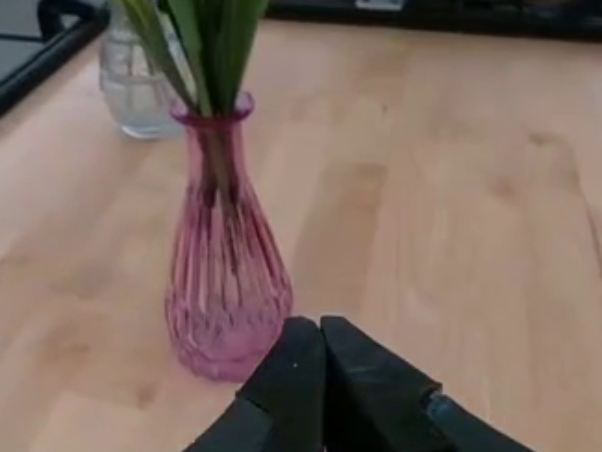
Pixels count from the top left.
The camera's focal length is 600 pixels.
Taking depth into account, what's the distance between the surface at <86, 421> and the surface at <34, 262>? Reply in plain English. Measured in 3D, the distance from the surface at <86, 421> to the surface at <34, 262> is 13.1cm.
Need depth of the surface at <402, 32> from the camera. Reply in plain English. The surface at <402, 32> lies at roughly 66.7cm from the camera.
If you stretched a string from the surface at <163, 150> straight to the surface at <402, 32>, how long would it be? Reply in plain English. In the real scene, the surface at <163, 150> and the surface at <402, 32> are separated by 32.5cm, point to point.
